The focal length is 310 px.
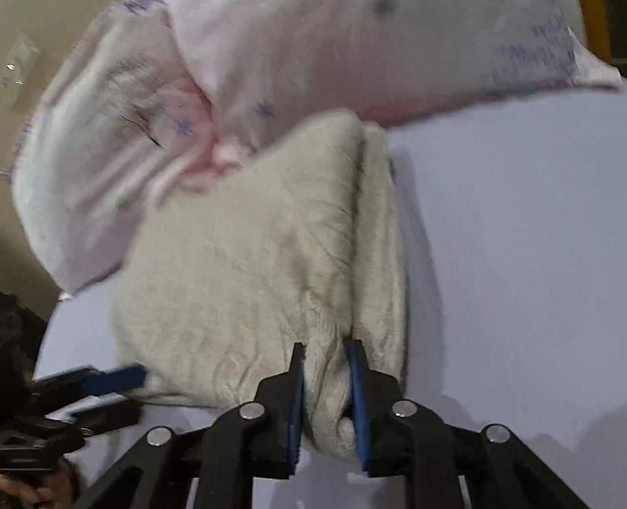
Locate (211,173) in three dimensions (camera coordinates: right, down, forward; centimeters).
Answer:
(-12.6, -10.1, 35.8)

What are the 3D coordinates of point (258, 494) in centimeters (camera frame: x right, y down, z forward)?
(-3.6, 14.6, 14.5)

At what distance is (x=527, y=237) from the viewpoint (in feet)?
0.526

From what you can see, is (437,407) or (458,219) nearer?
(437,407)

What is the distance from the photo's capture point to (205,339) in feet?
0.551

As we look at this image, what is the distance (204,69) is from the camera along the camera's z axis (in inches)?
10.27

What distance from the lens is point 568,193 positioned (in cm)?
15.8

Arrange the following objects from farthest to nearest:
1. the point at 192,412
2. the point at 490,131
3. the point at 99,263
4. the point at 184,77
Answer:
the point at 99,263 > the point at 184,77 > the point at 490,131 > the point at 192,412

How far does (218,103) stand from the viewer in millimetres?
282

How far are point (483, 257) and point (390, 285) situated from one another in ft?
0.243

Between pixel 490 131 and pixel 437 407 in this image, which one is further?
pixel 490 131

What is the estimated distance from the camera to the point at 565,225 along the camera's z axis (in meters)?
0.149

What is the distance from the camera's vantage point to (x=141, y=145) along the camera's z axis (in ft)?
1.081

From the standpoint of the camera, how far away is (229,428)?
0.216 ft

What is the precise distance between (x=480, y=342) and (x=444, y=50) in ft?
0.784

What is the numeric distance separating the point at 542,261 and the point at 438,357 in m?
0.087

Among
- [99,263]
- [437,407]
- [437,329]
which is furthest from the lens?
[99,263]

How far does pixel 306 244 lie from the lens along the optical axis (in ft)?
0.510

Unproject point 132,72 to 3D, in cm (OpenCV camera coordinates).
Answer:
(-22.5, -23.0, 28.3)

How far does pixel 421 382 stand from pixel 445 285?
0.061 m

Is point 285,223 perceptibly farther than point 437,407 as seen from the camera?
Yes

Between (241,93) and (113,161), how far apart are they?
205mm

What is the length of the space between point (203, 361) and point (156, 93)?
327mm
